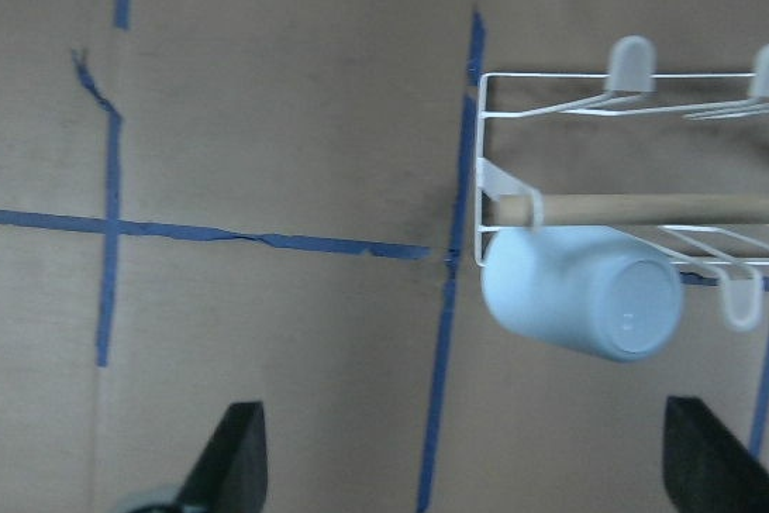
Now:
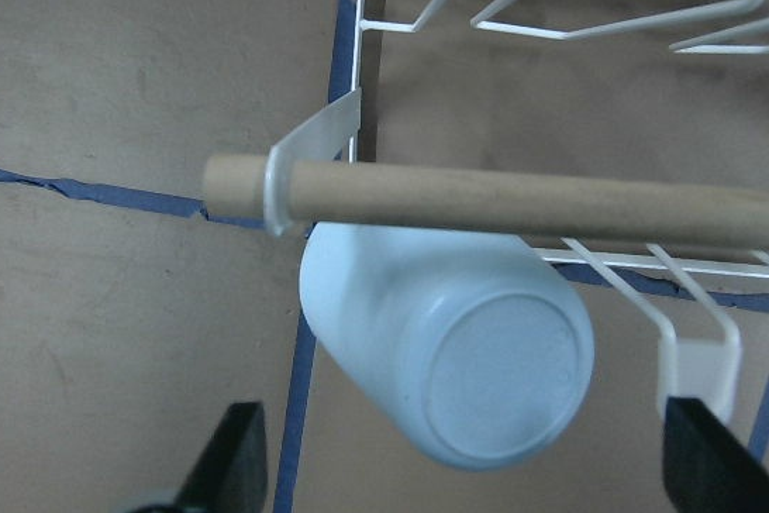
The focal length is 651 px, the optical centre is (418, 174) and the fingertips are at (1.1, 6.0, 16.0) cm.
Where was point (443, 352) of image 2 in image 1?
[610, 293]
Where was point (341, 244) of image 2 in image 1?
[520, 248]
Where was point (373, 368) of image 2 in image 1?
[565, 310]
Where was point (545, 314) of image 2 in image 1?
[658, 271]
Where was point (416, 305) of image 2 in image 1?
[591, 269]
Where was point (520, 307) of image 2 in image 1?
[645, 267]
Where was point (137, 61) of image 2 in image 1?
[326, 148]
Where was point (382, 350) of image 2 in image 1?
[571, 298]
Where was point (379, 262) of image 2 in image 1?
[556, 253]
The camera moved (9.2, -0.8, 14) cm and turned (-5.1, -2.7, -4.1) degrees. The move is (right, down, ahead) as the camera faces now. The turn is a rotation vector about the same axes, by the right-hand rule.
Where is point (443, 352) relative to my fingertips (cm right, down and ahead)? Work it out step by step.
Same point in image 1: (610, 293)
Lens distortion: small
With the camera's turn undone = (610, 293) rotated by (5.1, 2.7, 4.1) degrees = (634, 250)
Shift in x = 634 - 443 = 191 px
Pixels from centre = 634 - 418 = 216 px
Depth = (focal length * move right - pixels from centre * move ahead) / shift = (651 * 9.2 - 216 * 14) / 191 = (5989.2 - 3024) / 191 = 2965.2 / 191 = 15.5 cm
Right of the camera = (x - centre x) * depth / focal length = (443 - 418) * 15.5 / 651 = 0.6 cm
Down from the camera = (y - centre y) * depth / focal length = (352 - 174) * 15.5 / 651 = 4.2 cm
Offset = (right, down, depth) - fingertips = (0.6, 4.2, 15.5) - (1.1, 6.0, 16.0) = (-0.5, -1.8, -0.5) cm
Between the fingers? no
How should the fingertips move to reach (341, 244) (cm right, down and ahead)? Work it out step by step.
Same point in image 1: (520, 248)
Lens distortion: small
With the camera's turn undone = (520, 248) rotated by (5.1, 2.7, 4.1) degrees = (547, 198)
Shift in x = 547 - 341 = 206 px
Pixels from centre = 547 - 418 = 129 px
Depth = (focal length * move right - pixels from centre * move ahead) / shift = (651 * 9.2 - 129 * 14) / 206 = (5989.2 - 1806) / 206 = 4183.2 / 206 = 20.3 cm
Right of the camera = (x - centre x) * depth / focal length = (341 - 418) * 20.3 / 651 = -2.4 cm
Down from the camera = (y - centre y) * depth / focal length = (244 - 174) * 20.3 / 651 = 2.2 cm
Offset = (right, down, depth) - fingertips = (-2.4, 2.2, 20.3) - (1.1, 6.0, 16.0) = (-3.5, -3.8, 4.3) cm
Between the fingers? no
